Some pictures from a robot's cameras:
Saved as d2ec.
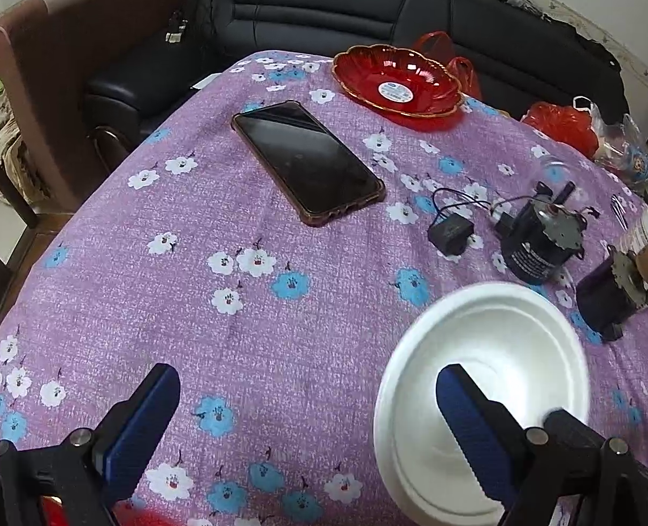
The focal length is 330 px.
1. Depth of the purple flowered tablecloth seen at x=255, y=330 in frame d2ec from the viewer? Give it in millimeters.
approx. 194 mm
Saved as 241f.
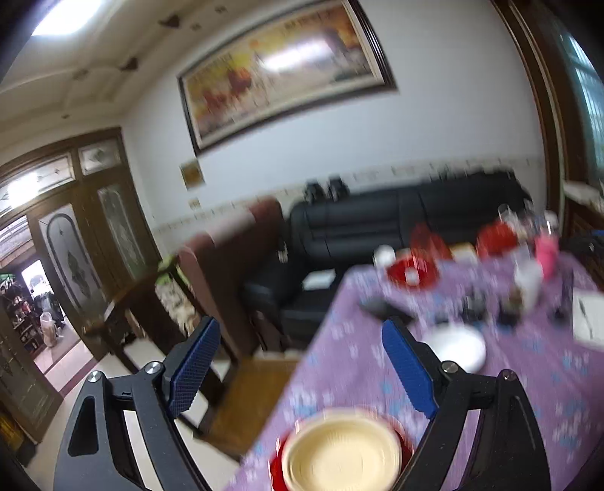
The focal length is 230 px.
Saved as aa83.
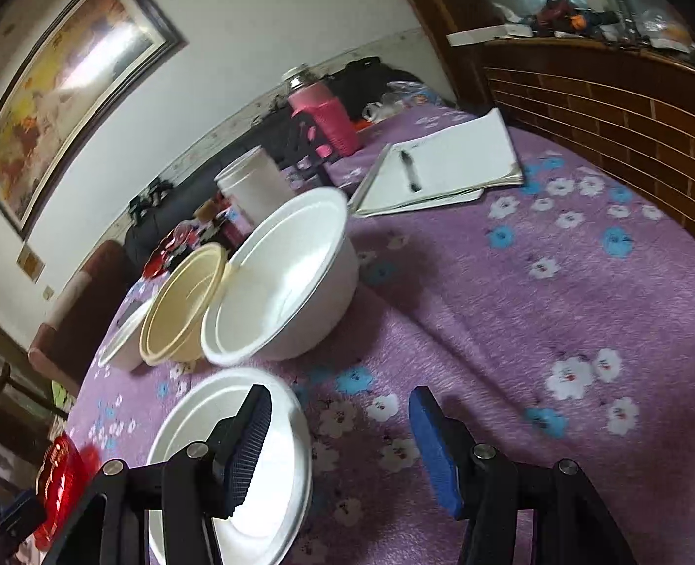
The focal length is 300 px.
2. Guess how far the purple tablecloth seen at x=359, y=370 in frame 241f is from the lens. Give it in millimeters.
approx. 418 mm
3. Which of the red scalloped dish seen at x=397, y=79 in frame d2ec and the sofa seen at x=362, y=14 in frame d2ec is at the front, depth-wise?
the red scalloped dish
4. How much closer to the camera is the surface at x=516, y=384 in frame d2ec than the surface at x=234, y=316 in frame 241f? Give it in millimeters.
1246 mm
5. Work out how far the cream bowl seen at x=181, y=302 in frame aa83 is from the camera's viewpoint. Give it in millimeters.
approx. 336 mm
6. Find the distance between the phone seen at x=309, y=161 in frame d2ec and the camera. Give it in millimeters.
approx. 273 mm
